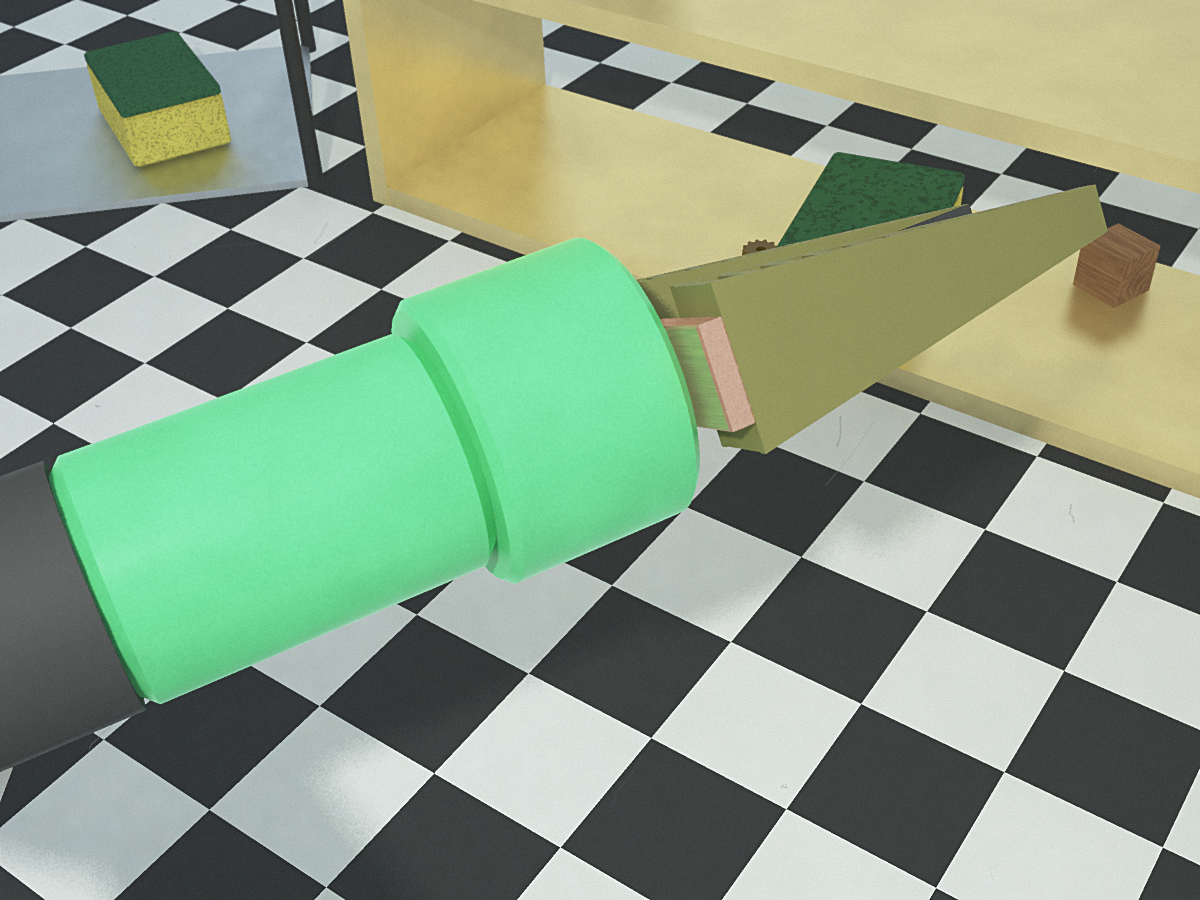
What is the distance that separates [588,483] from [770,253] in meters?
0.100

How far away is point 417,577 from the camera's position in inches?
11.57

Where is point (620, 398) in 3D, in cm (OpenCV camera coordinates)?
(0.4, -1.0, 29.0)

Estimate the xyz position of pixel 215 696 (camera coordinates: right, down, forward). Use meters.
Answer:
(-0.155, 0.099, 0.584)

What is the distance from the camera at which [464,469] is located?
0.287m

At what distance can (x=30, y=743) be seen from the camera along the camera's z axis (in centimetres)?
27.2

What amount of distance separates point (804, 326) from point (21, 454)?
0.526 m

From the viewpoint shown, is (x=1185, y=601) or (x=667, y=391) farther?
(x=1185, y=601)

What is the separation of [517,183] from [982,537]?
37.2 centimetres

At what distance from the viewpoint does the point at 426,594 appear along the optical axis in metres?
0.624

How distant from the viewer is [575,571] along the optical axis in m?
0.632

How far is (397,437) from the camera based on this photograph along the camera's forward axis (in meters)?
0.283

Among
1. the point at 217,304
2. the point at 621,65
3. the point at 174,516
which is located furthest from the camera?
the point at 621,65

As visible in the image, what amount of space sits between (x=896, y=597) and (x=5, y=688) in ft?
1.387

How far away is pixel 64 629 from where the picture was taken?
0.263 m

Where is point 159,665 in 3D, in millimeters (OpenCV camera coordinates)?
(-83, 41, 274)

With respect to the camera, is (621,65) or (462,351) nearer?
(462,351)

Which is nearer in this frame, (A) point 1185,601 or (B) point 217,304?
(A) point 1185,601

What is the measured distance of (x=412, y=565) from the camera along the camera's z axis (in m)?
0.290

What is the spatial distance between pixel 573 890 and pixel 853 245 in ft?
0.967

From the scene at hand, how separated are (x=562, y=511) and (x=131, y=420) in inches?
19.23

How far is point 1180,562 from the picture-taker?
2.048 feet

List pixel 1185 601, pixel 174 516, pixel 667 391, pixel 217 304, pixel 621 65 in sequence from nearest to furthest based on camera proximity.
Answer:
pixel 174 516 → pixel 667 391 → pixel 1185 601 → pixel 217 304 → pixel 621 65
